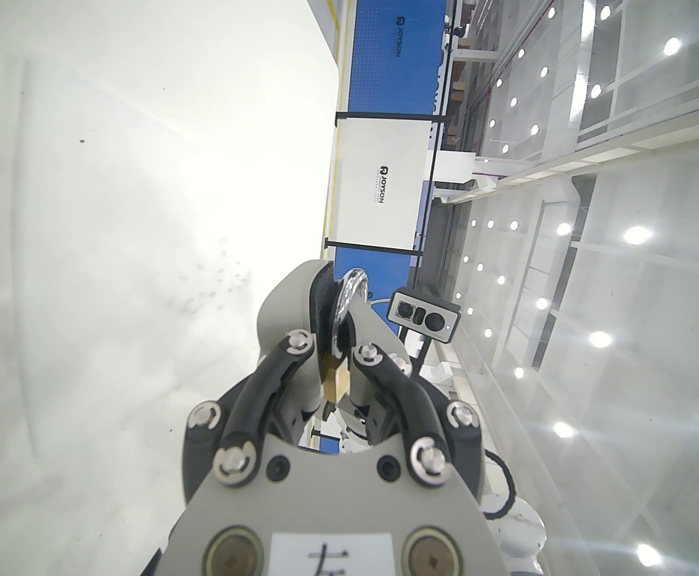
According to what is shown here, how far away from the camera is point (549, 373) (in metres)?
4.249

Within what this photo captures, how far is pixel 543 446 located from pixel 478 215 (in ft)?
16.336

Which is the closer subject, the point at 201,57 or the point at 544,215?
the point at 201,57

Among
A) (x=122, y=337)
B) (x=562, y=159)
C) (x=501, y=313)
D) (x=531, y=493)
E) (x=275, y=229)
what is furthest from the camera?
(x=501, y=313)

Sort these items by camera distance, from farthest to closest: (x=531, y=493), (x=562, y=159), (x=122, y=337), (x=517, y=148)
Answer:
1. (x=517, y=148)
2. (x=531, y=493)
3. (x=562, y=159)
4. (x=122, y=337)

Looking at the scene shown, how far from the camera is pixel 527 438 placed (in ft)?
14.644

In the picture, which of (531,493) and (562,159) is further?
(531,493)

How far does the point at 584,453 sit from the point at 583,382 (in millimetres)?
1019

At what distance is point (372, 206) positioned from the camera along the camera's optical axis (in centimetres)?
291.4

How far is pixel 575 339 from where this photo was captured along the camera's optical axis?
387.7 centimetres

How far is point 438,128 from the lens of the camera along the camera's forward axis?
256.4cm

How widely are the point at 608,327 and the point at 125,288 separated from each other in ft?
16.747

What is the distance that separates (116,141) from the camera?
0.452 ft

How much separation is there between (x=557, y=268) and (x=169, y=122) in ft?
18.621

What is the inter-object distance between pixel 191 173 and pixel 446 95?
121.87 inches

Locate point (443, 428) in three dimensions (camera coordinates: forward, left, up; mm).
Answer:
(73, -29, -40)

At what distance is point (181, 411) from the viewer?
0.791ft

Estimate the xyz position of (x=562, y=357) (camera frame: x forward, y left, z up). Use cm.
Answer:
(405.3, -361.3, -112.9)

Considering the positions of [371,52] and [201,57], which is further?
[371,52]

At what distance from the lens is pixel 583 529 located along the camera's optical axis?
10.662ft

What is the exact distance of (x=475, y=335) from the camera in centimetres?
621.1

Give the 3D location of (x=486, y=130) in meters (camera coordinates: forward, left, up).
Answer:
(5.344, -3.102, 3.333)

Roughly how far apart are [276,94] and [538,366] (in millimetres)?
5886
